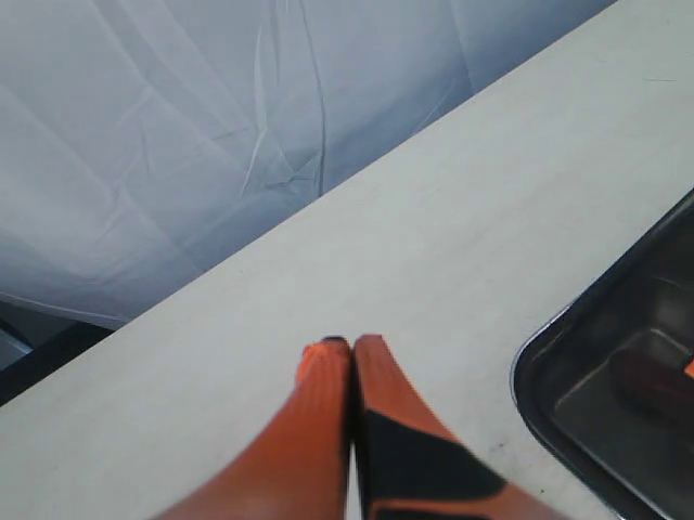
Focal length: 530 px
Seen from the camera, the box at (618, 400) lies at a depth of 333 mm.
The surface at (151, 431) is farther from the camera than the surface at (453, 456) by 392 mm.
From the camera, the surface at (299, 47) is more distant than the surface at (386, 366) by 449 mm.
